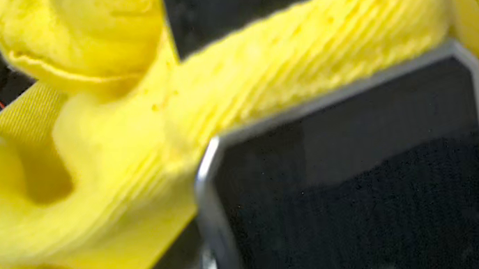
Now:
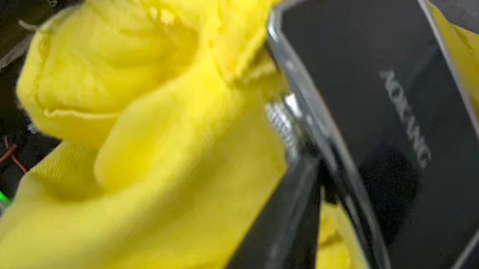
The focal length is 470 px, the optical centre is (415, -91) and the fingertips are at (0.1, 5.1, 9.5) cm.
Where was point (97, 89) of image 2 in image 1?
[72, 48]
